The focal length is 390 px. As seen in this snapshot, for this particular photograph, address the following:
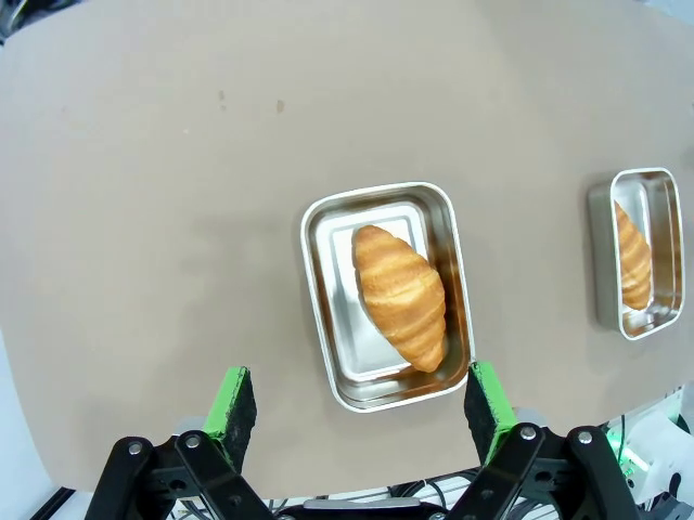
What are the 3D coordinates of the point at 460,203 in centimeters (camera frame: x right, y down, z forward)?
(11.1, -6.1, 37.1)

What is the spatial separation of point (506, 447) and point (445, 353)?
0.27 metres

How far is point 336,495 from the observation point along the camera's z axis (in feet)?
1.26

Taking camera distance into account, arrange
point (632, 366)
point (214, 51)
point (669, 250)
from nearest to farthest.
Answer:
point (214, 51)
point (669, 250)
point (632, 366)

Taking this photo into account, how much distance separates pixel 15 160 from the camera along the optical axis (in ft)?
1.07

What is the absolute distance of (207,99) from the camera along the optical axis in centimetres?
34.3

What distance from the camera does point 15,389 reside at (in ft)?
1.13

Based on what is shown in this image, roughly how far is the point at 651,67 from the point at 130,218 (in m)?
0.68

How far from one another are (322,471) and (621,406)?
398mm

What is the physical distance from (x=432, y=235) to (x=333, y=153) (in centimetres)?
12.0

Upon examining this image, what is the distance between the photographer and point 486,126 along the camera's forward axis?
367 millimetres

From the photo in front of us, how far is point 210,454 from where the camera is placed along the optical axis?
0.282 ft

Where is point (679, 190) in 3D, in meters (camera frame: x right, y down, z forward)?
(0.461, -0.105, 0.397)

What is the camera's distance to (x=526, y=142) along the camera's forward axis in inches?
14.64

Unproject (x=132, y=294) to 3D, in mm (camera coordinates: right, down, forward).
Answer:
(-212, 28, 351)

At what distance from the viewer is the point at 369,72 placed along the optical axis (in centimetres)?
35.4

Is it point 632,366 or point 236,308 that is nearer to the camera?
point 236,308

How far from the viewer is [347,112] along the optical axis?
0.35 meters

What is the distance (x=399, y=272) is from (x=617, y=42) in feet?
1.45

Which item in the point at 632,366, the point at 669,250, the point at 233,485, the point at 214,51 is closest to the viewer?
the point at 233,485

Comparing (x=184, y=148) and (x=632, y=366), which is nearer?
(x=184, y=148)

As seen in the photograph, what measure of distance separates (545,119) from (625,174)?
106mm

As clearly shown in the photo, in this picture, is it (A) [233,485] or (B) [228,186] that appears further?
(B) [228,186]
